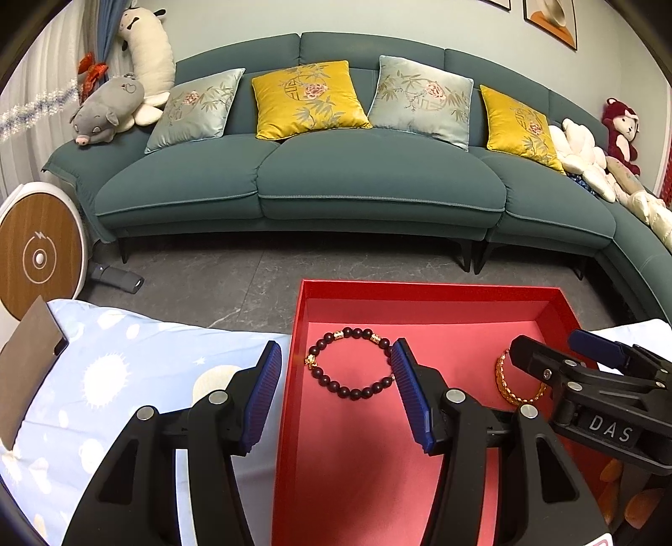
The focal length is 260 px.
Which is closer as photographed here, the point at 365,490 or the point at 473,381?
the point at 365,490

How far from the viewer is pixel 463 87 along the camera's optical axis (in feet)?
2.510

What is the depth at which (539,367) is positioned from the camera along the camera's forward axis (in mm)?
98

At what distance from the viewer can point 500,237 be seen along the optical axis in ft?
2.384

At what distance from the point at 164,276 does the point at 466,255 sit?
3.660 feet

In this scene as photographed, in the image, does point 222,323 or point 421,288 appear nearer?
point 421,288

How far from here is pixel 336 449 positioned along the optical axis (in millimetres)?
144

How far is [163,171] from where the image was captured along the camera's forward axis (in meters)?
0.633

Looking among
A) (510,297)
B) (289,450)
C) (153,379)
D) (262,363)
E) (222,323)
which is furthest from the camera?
(222,323)

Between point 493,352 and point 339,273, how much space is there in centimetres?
68.4

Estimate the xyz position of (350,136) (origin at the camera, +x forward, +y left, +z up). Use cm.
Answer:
(74.9, -4.0, 47.2)

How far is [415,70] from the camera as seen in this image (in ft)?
2.495

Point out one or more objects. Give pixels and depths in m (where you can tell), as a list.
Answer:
- open gold chain bangle (515, 384)
- round fan (38, 255)
- red tray (420, 289): 0.193 m
- dark bead bracelet (351, 363)
- green sofa (336, 176): 0.607 m
- brown card (30, 378)

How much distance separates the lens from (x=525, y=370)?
0.359ft

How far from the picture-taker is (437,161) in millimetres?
646

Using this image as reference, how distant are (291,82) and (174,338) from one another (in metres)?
1.001

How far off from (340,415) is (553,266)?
1.281 metres

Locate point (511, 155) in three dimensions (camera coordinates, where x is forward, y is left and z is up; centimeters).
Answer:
(78.6, -70.1, 51.3)
